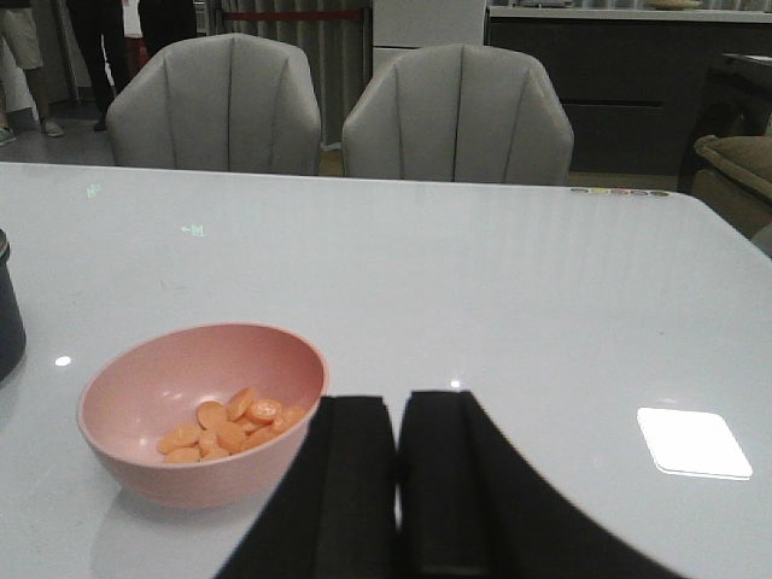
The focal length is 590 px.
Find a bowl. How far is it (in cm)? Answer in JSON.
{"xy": [148, 391], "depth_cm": 37.0}
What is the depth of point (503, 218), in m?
0.752
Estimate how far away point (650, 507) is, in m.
0.335
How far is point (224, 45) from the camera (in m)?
1.339
